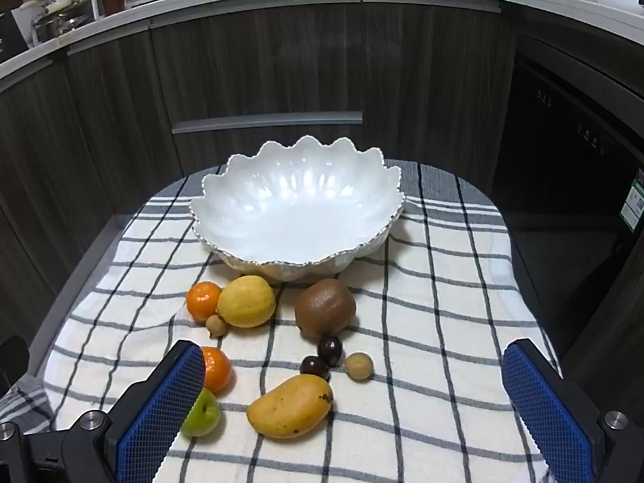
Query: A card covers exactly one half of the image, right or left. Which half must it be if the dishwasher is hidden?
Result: right
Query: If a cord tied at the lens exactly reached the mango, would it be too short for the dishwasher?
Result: yes
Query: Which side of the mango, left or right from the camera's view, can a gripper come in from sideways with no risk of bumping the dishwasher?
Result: left
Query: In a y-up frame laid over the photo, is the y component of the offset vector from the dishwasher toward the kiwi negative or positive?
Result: negative
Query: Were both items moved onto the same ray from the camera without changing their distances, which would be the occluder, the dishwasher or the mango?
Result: the mango
